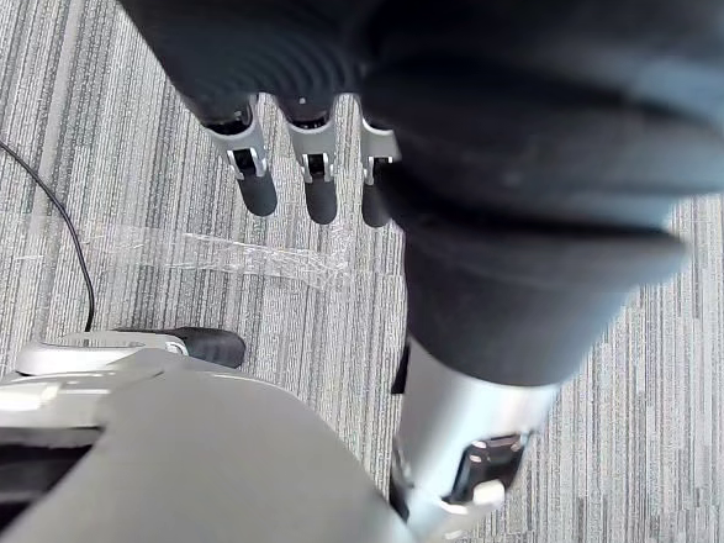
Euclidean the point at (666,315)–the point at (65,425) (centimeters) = 117.2
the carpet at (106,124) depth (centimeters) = 53.0
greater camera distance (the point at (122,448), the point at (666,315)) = point at (666,315)
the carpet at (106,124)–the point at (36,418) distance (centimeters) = 54.7
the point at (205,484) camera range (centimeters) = 9.7
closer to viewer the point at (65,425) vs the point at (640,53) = point at (640,53)
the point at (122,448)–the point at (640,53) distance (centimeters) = 13.8
